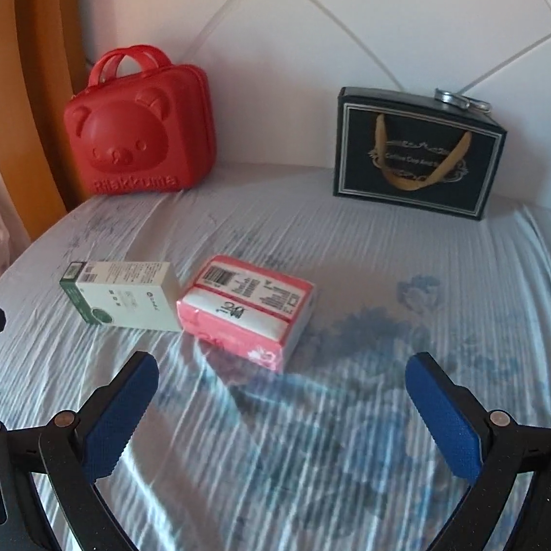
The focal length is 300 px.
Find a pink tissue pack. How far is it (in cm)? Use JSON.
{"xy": [247, 312], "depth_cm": 25.7}
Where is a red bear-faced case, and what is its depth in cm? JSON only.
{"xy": [140, 131], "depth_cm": 42.3}
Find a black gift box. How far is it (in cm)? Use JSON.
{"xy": [417, 158], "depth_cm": 41.3}
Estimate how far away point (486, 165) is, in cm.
38.0
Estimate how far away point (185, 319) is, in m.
0.279
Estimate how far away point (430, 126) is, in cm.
37.1
